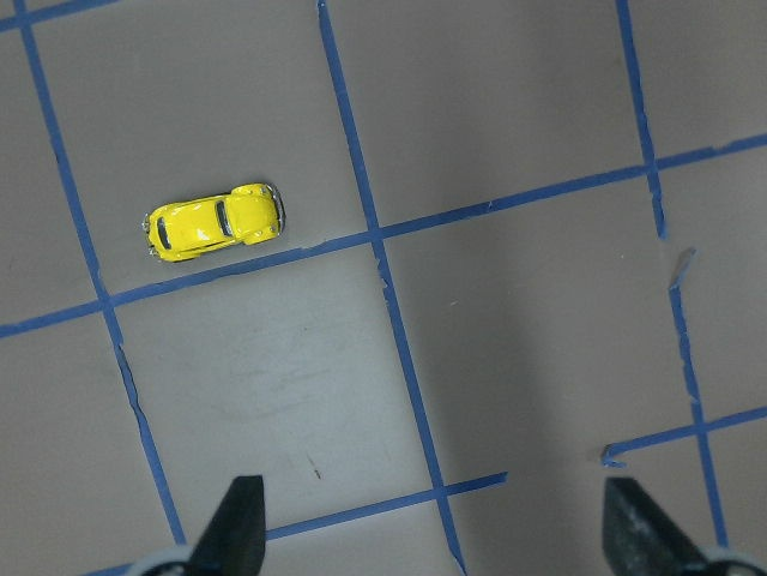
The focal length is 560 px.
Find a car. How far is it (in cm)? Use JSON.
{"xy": [246, 215], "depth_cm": 44.4}
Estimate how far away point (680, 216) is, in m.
0.477
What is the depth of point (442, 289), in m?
0.483
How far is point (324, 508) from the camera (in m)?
0.507
